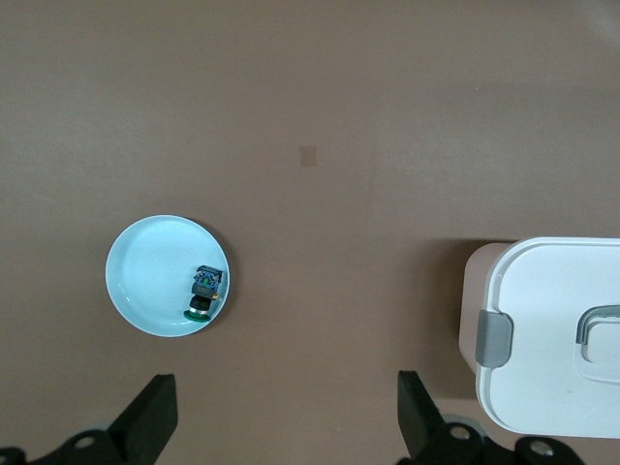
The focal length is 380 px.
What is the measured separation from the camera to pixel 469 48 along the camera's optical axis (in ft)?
1.77

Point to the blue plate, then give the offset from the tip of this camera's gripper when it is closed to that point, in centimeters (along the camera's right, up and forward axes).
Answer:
(145, 261), offset (-24.5, 2.5, 40.7)

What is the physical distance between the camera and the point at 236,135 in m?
0.55

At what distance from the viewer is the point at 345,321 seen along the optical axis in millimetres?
584

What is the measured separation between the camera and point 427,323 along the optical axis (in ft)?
1.92

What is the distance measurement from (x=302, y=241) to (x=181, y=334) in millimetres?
231

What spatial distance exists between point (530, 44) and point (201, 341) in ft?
2.17

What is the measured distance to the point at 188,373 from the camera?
23.35 inches

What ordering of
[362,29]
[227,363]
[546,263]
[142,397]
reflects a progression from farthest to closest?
[227,363], [362,29], [546,263], [142,397]

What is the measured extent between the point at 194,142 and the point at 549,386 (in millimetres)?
563

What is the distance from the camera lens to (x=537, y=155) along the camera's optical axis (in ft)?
1.82

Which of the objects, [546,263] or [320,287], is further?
[320,287]

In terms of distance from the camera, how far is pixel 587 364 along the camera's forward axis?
1.419 feet

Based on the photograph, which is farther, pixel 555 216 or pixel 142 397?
pixel 555 216

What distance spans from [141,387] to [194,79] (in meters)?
0.48

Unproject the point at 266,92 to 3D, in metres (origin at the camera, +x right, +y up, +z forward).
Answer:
(-0.067, 0.210, 0.545)

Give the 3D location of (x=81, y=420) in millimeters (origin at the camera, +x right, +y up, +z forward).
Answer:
(-374, -298, 602)

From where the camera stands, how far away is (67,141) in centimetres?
55.3
